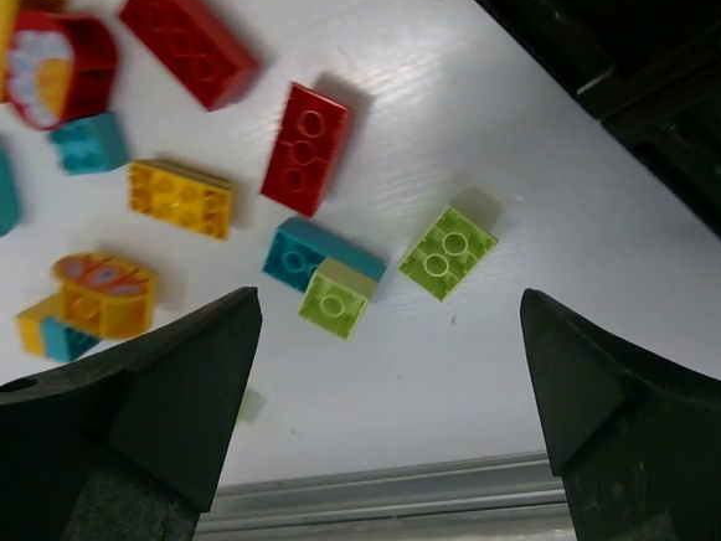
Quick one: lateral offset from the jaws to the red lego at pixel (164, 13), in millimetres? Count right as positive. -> -114
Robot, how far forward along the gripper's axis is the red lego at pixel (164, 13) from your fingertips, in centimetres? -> 15.3
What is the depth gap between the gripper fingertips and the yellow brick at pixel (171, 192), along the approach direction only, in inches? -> 4.6
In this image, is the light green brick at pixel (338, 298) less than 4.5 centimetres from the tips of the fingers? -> No.
